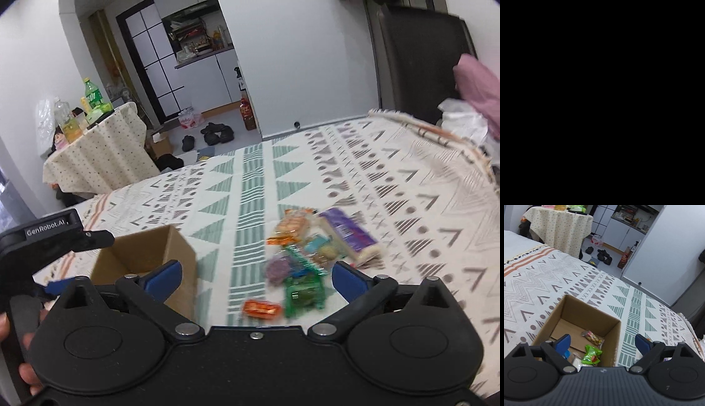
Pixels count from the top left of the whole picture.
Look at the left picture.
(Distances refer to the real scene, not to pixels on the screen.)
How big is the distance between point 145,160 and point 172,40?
8.195 ft

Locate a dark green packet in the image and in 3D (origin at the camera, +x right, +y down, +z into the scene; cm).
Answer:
(304,295), at (5.8, 11.0, 26.4)

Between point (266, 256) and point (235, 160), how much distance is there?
361 millimetres

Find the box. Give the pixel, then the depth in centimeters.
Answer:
[150,253], 36.5 centimeters

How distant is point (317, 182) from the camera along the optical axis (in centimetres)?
46.4

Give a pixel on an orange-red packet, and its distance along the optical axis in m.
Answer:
(261, 309), 0.273 m

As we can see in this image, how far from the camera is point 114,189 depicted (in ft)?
3.037

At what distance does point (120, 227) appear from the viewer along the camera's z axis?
57.5 cm

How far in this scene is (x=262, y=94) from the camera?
1.450m

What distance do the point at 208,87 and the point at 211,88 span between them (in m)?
0.026

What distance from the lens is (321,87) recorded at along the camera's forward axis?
139.4 centimetres

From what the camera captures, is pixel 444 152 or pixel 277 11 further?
pixel 277 11

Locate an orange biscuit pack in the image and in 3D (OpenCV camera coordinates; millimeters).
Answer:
(289, 227), at (50, 33, 349)

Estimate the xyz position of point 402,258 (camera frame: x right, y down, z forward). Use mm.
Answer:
(207, 76, 280)

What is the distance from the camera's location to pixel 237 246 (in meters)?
0.400

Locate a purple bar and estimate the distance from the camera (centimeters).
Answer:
(350,237), 30.9 centimeters

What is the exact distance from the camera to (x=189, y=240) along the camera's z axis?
443mm

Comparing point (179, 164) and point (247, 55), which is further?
point (179, 164)

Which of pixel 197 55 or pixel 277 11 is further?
pixel 197 55

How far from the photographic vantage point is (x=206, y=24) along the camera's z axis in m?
2.317

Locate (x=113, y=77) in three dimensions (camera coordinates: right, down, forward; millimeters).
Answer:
(-2045, -1840, 2501)

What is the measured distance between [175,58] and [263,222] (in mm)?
3044
